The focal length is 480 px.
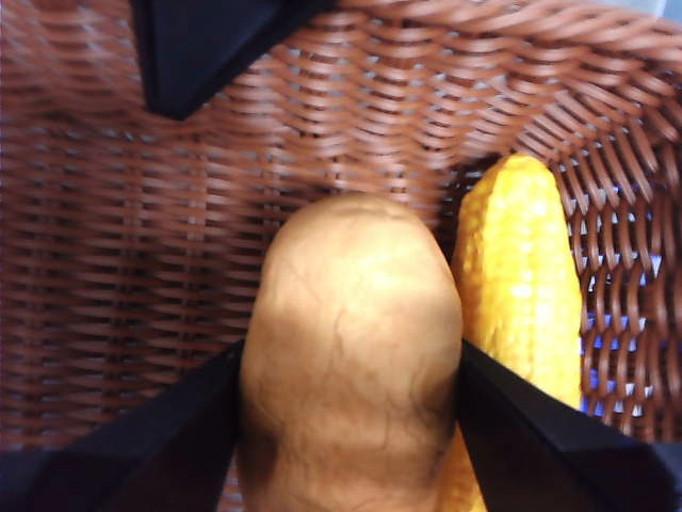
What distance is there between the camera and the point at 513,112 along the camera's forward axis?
0.165 meters

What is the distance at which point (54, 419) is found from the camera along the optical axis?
16.9cm

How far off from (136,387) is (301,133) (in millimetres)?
108

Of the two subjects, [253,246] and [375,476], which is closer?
[375,476]

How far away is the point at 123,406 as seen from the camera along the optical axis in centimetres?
17.4

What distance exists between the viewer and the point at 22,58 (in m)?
0.137

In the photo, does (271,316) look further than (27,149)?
No

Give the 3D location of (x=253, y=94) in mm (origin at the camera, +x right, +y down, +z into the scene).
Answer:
(-30, -51, 152)

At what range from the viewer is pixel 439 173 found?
7.46 inches

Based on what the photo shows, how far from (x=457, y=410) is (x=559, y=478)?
43 millimetres

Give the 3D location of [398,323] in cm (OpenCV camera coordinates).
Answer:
(1.0, 1.4, 10.0)

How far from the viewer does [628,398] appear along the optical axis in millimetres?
168

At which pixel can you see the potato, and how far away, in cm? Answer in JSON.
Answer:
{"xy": [350, 362], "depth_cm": 9.7}

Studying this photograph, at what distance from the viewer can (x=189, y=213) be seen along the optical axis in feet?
0.574

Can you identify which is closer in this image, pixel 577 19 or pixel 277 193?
pixel 577 19

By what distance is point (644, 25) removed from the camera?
126mm

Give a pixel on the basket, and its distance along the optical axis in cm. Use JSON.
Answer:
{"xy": [128, 235], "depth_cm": 17.3}

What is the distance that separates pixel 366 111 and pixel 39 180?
0.114m

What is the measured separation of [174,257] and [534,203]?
0.124m
